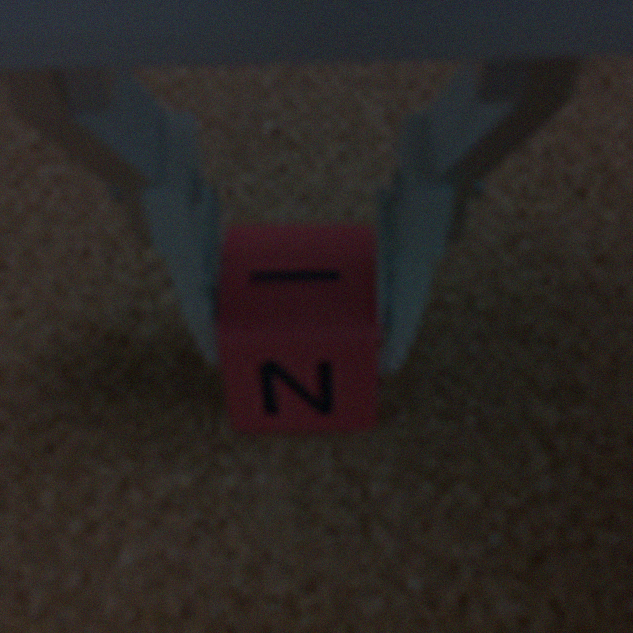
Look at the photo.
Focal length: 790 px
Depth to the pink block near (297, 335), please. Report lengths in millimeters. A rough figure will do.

164

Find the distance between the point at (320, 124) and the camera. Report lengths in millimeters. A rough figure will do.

263

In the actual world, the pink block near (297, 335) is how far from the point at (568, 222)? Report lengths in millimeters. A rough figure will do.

108

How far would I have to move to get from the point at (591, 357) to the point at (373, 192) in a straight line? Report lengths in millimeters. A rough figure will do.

82

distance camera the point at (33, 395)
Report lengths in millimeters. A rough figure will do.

201

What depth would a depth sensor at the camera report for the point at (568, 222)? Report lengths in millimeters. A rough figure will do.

233

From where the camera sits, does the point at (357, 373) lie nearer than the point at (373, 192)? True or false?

True

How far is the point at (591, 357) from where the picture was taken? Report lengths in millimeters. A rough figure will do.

202

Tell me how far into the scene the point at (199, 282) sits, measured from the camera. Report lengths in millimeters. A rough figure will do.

161

